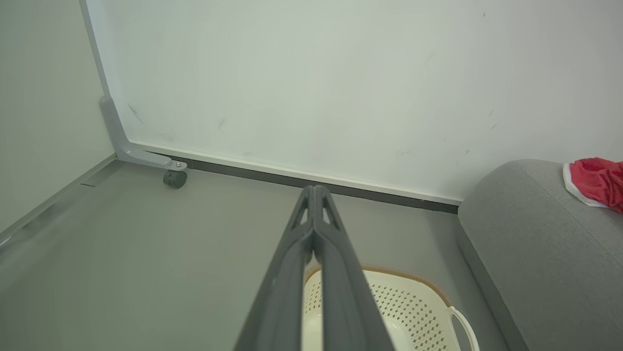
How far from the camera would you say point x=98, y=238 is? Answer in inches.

~21 inches

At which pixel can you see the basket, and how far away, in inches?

x=409, y=312, 20 inches

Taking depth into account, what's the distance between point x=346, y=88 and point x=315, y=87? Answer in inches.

~3 inches

